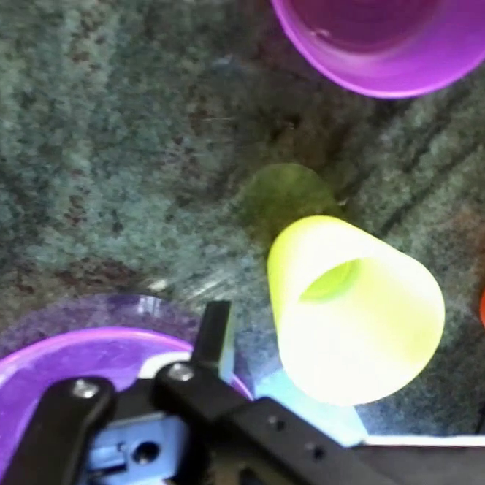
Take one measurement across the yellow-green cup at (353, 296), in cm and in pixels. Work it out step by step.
Real span ≈ 7.5 cm
Opposite edges: (302, 390), (384, 242)
Span in the image = √((384 - 302)² + (390 - 242)²) = 169 px
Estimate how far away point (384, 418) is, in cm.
37.1
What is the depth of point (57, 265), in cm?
28.4
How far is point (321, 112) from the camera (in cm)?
28.0
